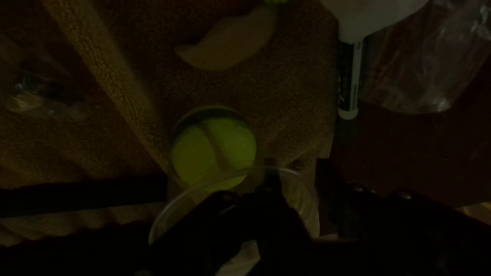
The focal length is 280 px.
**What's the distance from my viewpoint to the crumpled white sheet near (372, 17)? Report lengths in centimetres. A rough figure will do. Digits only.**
16

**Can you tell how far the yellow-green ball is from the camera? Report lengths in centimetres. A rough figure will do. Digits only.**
19

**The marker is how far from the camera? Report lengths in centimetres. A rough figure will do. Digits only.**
21

